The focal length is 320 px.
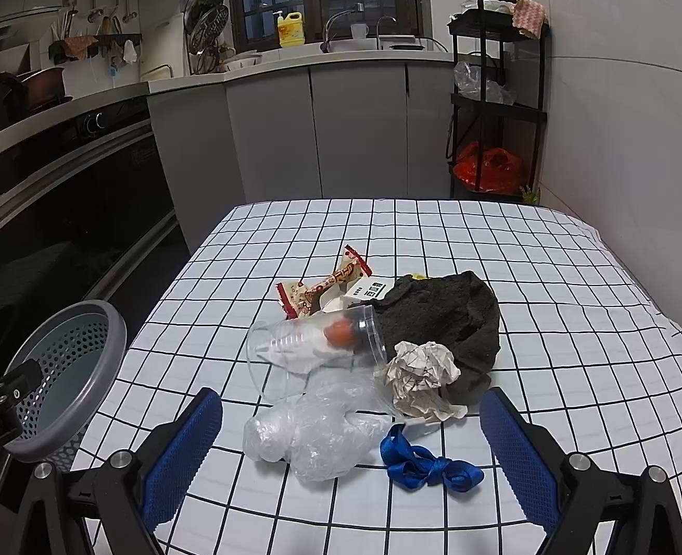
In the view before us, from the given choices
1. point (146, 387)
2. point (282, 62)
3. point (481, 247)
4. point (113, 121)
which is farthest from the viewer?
point (282, 62)

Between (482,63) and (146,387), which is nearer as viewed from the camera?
(146,387)

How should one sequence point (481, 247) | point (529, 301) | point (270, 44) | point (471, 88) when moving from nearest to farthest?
point (529, 301) < point (481, 247) < point (471, 88) < point (270, 44)

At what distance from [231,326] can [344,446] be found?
209 millimetres

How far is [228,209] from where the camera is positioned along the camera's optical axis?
48.48 inches

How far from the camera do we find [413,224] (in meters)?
0.51

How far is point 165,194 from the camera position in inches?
32.33

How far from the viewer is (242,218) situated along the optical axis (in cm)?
58.9

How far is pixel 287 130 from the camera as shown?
1.19 m

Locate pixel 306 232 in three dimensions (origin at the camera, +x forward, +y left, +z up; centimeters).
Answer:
(51.3, 5.5, 7.3)

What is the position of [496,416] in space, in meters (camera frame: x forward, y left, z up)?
(0.091, -0.052, -0.046)

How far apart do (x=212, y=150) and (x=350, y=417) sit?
1129 millimetres

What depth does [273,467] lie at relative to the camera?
0.677 ft

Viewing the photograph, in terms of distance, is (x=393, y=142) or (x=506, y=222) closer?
(x=506, y=222)

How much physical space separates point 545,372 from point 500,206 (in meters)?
0.38

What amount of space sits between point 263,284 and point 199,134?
0.86 m

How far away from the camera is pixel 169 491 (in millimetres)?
61

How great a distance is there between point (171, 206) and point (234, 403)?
0.80 m

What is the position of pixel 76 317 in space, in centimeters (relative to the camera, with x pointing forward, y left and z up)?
(38.0, 42.6, -4.9)

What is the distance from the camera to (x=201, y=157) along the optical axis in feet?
3.29

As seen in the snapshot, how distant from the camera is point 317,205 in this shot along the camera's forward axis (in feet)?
1.92

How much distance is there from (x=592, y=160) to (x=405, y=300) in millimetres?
639

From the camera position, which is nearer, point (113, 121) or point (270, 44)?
point (113, 121)
